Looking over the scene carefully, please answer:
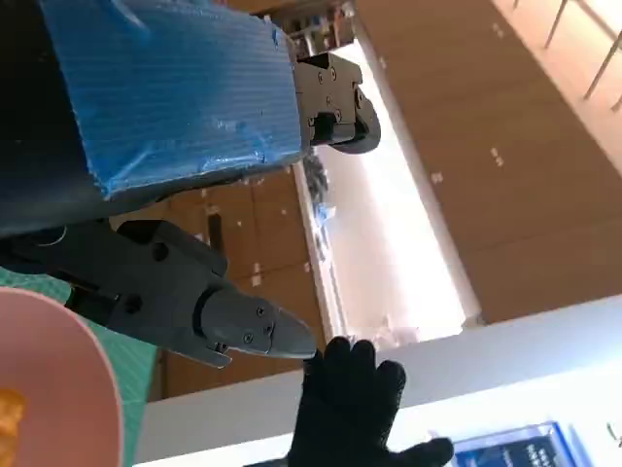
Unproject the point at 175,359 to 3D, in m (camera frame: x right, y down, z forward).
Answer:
(-0.627, 0.576, 1.771)

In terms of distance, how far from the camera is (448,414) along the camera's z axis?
3.212 ft

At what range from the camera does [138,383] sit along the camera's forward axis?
48.6 centimetres

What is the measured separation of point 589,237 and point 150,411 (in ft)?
5.90

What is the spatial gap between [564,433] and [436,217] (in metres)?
1.08

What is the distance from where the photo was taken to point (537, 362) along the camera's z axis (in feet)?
3.03

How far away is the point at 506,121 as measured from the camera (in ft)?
6.78

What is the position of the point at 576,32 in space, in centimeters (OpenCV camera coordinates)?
(193.7, -147.4, 273.9)

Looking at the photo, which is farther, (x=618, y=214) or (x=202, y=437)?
(x=618, y=214)

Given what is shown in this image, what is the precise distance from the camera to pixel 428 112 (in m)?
2.23

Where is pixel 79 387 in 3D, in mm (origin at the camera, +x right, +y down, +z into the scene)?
(-182, 120, 299)

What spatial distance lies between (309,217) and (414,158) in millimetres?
674

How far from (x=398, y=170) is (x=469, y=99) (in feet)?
1.89

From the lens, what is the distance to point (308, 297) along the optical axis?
181.7 centimetres

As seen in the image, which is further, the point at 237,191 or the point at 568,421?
the point at 237,191

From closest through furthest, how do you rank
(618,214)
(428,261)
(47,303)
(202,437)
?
(47,303)
(202,437)
(618,214)
(428,261)

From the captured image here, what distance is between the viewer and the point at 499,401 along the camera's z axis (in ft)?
3.15

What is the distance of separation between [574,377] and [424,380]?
359 millimetres

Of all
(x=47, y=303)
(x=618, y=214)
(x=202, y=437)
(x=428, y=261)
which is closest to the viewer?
(x=47, y=303)

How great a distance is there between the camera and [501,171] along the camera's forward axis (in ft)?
6.24

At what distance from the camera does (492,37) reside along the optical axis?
2468mm

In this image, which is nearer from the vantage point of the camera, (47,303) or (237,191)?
(47,303)

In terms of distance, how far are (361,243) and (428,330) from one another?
2.022ft
